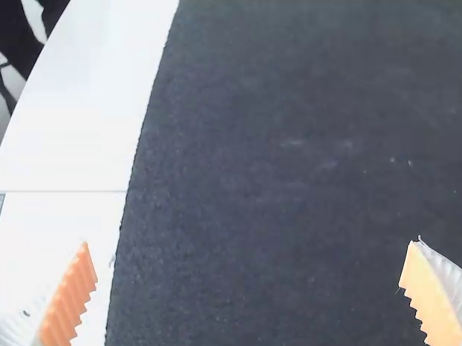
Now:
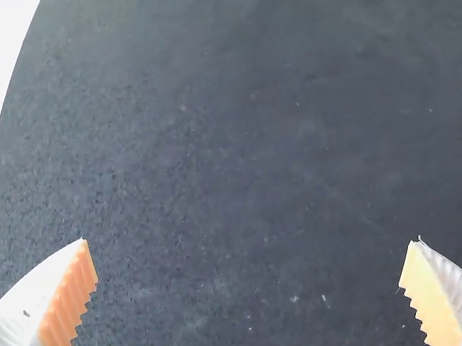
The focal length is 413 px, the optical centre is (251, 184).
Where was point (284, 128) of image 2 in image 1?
[390, 69]
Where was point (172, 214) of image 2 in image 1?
[319, 101]
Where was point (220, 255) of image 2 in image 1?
[349, 128]
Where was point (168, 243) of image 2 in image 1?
[316, 117]
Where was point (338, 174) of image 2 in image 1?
[420, 100]
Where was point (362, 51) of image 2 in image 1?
[439, 39]
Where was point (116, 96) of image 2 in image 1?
[278, 30]
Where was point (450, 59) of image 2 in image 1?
out of view
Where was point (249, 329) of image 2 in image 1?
[363, 172]
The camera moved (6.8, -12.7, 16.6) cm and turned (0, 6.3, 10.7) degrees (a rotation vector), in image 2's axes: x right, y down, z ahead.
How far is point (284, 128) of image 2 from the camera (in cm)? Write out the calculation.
Same point in image 1: (390, 69)
Lens distortion: too large to triangulate
Estimated depth: about 33.0 cm
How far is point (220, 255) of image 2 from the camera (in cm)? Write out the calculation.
Same point in image 1: (349, 128)
Lens distortion: small
With the camera's turn undone = (349, 128) rotated by (0, -6.3, -10.7) degrees = (291, 116)
Shift in y = 116 - 255 = -139 px
Pixels from centre = 116 - 184 = -68 px
Depth = (focal length * move down - pixels from centre * move ahead) / shift = (413 * (-12.7) - (-68) * 16.6) / (-139) = (-5245.1 - (-1128.8)) / (-139) = -4116.3 / (-139) = 29.6 cm
